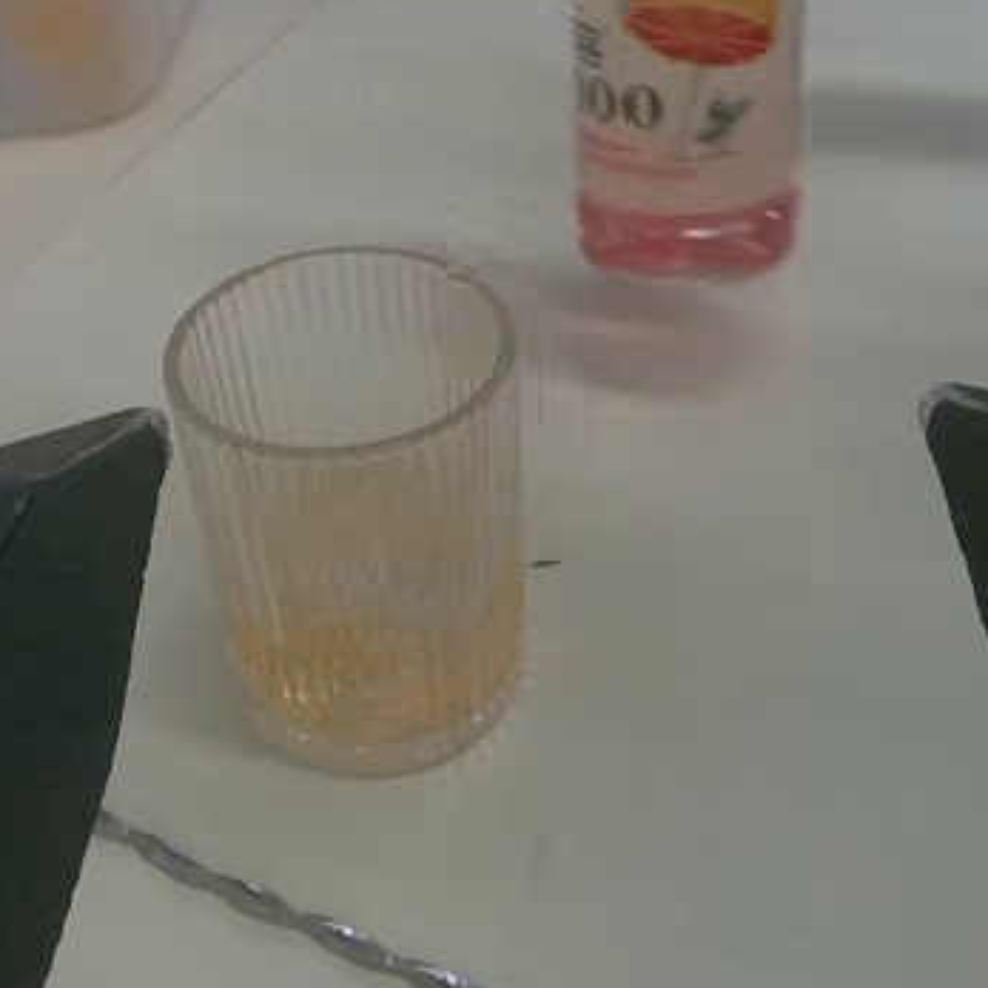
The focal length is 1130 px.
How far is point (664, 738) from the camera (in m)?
0.25
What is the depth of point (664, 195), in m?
0.31
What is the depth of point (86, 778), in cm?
7.9
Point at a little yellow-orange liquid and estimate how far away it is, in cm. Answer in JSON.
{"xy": [377, 659], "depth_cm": 21.8}
